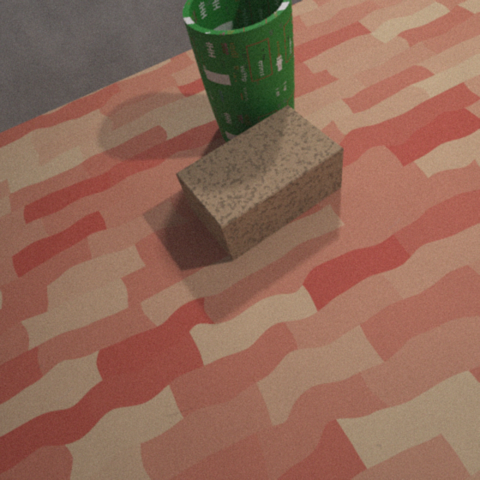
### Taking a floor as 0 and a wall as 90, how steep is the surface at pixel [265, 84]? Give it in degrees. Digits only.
88

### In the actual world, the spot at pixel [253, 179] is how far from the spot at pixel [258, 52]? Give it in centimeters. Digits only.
8.0

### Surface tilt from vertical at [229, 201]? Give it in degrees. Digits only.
90

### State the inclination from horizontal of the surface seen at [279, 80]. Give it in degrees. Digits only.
88

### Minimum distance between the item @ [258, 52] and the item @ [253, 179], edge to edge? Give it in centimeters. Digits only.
0.5

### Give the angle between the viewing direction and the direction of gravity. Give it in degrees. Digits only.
34

